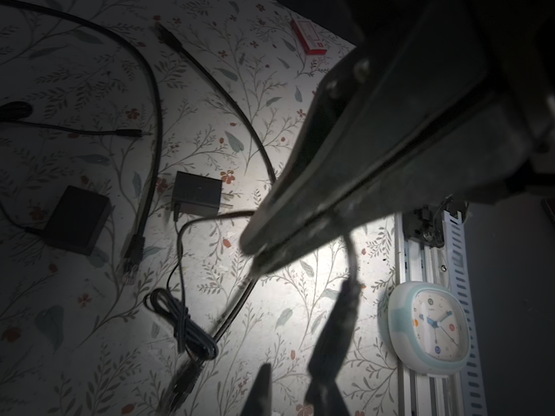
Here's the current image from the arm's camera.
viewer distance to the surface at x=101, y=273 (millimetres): 273
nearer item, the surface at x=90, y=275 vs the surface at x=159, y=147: surface at x=90, y=275
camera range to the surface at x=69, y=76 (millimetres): 341
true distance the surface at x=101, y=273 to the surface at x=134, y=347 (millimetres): 69
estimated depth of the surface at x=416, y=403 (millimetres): 323
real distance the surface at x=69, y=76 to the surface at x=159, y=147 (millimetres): 124
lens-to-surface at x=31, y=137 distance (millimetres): 302
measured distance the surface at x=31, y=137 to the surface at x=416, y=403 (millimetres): 490
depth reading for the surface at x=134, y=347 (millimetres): 259
